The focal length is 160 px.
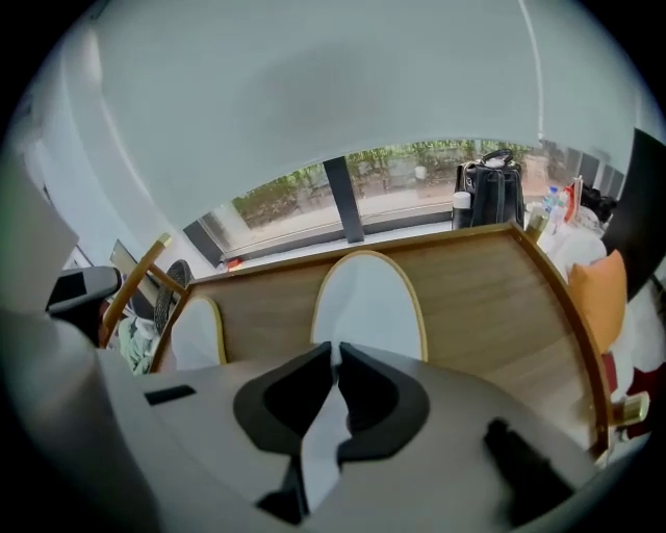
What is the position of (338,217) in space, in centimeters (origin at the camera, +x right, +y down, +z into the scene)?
(1.6, -26.4, 81.4)

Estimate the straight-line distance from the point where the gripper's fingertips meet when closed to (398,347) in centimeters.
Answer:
6.7

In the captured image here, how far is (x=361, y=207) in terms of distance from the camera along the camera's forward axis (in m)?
0.747

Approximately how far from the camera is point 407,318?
0.447 ft

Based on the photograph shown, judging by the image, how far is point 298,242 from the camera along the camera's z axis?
0.802 metres

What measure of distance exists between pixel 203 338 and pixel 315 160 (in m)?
0.529

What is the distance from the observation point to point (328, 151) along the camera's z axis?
41.3cm

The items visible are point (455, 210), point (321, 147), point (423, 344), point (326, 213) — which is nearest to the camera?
point (423, 344)

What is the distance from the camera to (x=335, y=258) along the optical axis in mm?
208

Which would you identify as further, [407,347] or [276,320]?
[276,320]

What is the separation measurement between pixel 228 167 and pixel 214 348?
57.8 centimetres

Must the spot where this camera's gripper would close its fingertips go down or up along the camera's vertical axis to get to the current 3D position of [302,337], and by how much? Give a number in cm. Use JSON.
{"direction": "down", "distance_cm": 2.6}

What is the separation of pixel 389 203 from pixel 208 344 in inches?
33.16

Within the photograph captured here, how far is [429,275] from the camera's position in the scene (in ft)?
0.517

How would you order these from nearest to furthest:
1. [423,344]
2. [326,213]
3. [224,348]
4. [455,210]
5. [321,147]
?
[423,344] < [224,348] < [321,147] < [455,210] < [326,213]

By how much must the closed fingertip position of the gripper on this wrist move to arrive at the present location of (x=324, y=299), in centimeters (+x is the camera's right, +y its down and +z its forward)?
(-0.6, -1.8, 6.0)

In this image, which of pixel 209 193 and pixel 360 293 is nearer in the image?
pixel 360 293

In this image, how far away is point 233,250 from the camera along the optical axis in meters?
0.974

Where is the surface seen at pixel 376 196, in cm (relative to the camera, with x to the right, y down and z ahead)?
(21.2, -37.0, 77.2)

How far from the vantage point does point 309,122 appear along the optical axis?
353mm

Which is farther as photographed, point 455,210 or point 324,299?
point 455,210

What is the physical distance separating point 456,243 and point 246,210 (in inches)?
40.32

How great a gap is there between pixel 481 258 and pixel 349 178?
0.486m

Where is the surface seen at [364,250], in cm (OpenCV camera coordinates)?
(3.5, -2.0, 18.8)

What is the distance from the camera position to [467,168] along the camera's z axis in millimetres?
380

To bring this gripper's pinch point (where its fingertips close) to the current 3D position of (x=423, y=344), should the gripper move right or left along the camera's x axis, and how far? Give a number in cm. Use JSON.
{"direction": "right", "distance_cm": 8.5}

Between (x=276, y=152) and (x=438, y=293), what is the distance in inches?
21.92
